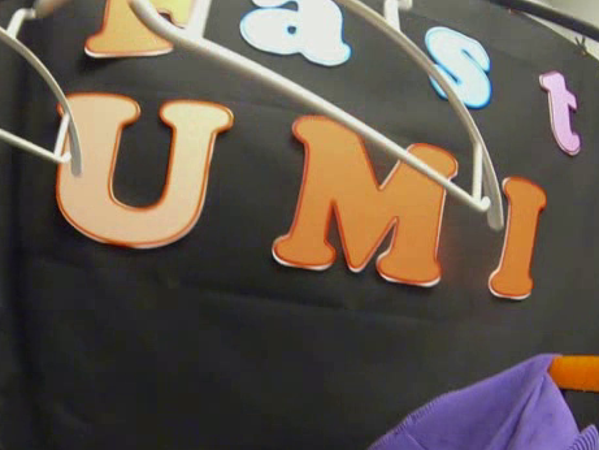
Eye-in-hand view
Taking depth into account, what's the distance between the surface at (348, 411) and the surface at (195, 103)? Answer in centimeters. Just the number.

74.6

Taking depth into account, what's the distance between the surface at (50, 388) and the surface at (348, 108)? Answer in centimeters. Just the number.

87.3

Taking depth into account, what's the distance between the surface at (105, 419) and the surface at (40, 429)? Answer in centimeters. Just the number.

17.5

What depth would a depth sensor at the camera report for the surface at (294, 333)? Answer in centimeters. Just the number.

74.1

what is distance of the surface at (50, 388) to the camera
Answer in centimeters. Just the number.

64.4

